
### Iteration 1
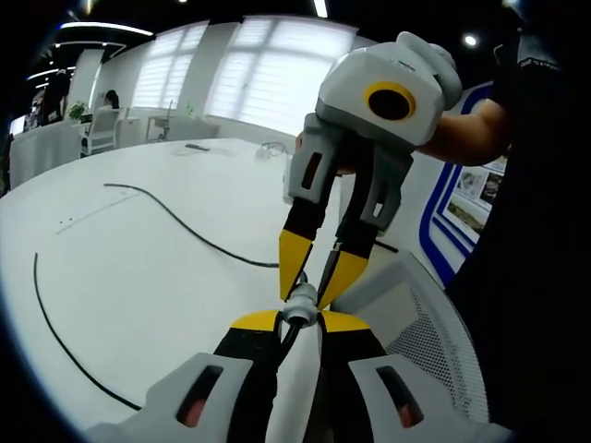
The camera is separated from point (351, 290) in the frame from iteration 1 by 332 mm.
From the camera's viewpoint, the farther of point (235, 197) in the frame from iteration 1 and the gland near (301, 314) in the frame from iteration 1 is point (235, 197) in the frame from iteration 1.

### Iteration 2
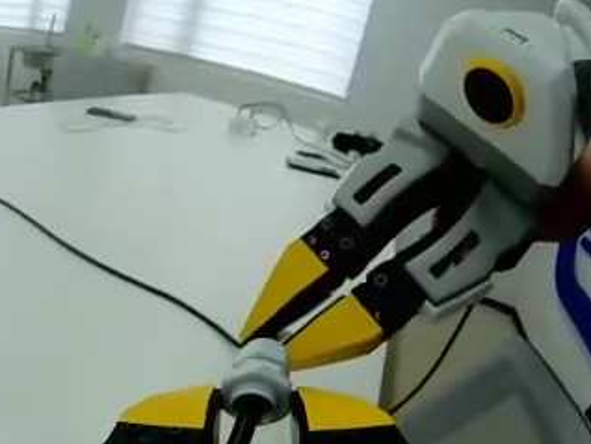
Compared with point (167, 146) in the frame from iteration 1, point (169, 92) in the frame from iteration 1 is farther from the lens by 1422 mm.
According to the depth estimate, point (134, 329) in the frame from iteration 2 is 376 mm from the camera.
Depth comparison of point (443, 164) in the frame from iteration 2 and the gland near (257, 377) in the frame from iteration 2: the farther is point (443, 164) in the frame from iteration 2.
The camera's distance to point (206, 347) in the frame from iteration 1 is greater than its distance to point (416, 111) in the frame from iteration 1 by 115 mm.
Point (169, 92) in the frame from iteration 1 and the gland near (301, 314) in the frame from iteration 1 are 4087 mm apart.
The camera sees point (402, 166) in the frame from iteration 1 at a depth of 131 mm.
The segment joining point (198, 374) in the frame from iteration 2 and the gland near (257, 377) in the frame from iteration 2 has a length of 276 mm.
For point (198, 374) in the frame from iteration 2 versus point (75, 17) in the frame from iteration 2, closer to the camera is point (198, 374) in the frame from iteration 2.
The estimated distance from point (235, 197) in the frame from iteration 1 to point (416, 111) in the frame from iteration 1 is 600 mm.
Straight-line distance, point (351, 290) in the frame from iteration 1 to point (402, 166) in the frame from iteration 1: 263 mm.
